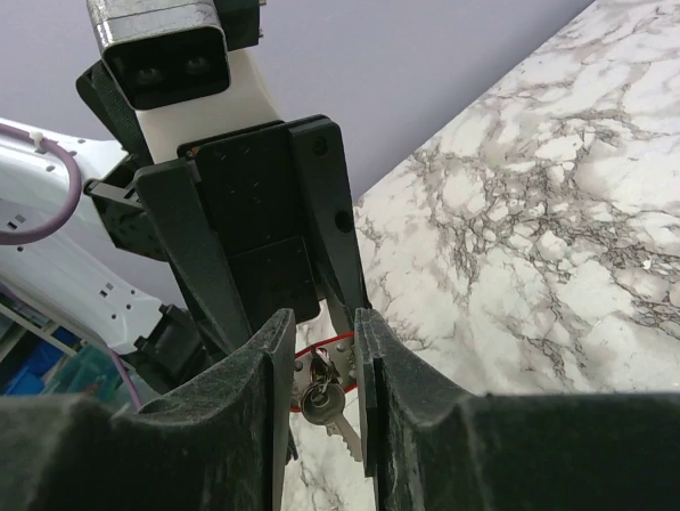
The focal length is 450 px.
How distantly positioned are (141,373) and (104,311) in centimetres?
8.3

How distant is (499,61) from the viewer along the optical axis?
28.02 inches

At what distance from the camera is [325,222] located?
187 millimetres

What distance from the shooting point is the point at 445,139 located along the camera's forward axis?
67.8 centimetres

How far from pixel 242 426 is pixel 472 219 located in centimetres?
46.2

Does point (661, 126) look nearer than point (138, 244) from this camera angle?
No

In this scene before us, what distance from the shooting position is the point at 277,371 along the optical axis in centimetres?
10.1

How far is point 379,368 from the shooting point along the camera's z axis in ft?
0.297

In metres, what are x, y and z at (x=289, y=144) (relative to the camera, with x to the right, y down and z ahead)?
(-0.021, -0.047, 0.192)

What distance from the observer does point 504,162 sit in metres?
0.530

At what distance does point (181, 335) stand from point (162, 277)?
1.060 feet

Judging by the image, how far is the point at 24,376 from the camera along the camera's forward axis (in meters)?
2.023

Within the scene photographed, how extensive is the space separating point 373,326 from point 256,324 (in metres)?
0.118

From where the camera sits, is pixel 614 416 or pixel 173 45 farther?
pixel 173 45

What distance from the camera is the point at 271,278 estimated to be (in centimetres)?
21.7

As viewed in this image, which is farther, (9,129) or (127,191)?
(9,129)

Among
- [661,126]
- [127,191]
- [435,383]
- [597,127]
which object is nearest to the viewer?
[435,383]

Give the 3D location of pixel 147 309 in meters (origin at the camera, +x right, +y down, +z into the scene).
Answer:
(-0.217, 0.061, 0.506)

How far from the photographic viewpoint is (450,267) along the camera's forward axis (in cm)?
46.5

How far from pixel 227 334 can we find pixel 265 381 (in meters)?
0.087

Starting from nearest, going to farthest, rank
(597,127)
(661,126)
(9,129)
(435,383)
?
(435,383), (9,129), (661,126), (597,127)

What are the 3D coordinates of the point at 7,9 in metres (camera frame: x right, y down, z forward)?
(-0.412, -0.304, 0.558)

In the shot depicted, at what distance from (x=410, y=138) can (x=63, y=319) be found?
1.843ft
